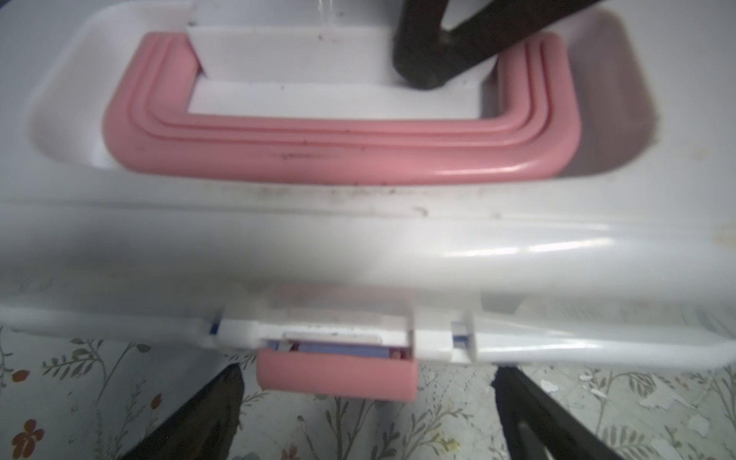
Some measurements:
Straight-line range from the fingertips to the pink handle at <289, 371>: 1.2 in.
